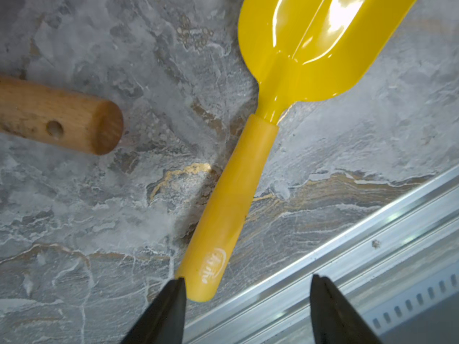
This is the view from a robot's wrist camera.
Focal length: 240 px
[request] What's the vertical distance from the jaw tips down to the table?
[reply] Around 0.062 m
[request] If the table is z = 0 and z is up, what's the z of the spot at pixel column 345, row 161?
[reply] Around 0.000 m
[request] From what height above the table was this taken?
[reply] Around 0.131 m
